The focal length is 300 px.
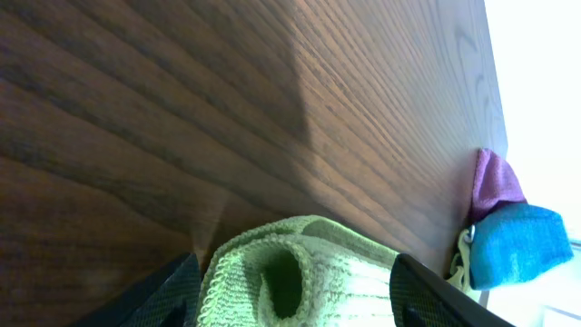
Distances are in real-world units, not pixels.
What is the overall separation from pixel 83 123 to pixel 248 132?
0.055 metres

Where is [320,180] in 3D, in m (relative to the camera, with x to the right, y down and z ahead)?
(0.015, 0.009, 0.158)

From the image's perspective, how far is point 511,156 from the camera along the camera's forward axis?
915 millimetres

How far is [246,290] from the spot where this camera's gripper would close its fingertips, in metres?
0.028

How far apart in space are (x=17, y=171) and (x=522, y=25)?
0.611 meters

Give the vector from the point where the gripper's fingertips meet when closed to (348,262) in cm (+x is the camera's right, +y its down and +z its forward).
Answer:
(2.2, 0.4, 1.8)

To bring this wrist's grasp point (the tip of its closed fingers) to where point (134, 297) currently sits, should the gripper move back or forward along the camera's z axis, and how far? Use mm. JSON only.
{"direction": "back", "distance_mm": 31}

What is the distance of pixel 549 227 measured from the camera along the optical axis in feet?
1.438

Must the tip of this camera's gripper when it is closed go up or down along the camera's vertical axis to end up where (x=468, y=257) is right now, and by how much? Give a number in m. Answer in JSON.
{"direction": "down", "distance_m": 0.108}

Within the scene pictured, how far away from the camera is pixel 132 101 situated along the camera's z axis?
8.2 centimetres

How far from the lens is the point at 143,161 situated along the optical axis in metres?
0.087

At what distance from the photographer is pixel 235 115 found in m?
0.110

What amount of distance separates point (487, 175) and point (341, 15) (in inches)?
18.51

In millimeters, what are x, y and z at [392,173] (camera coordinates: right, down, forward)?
(77, 7, 229)

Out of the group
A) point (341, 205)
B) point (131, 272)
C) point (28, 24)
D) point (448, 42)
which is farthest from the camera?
point (448, 42)

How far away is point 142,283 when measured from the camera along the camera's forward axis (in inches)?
2.79

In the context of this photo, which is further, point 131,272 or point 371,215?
point 371,215

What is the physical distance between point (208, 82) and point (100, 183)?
0.045 metres

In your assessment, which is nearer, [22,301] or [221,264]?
[22,301]

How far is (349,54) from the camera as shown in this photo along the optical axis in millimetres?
162

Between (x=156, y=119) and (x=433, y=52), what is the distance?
25.9cm

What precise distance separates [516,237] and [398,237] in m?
0.306

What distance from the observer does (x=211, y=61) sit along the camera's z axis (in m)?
0.099

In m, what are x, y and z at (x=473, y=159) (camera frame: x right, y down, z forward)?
(0.292, -0.007, 0.474)

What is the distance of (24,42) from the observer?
6.4cm

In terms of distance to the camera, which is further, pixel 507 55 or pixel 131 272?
pixel 507 55

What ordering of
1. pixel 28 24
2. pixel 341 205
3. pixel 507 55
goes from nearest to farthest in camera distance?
1. pixel 28 24
2. pixel 341 205
3. pixel 507 55
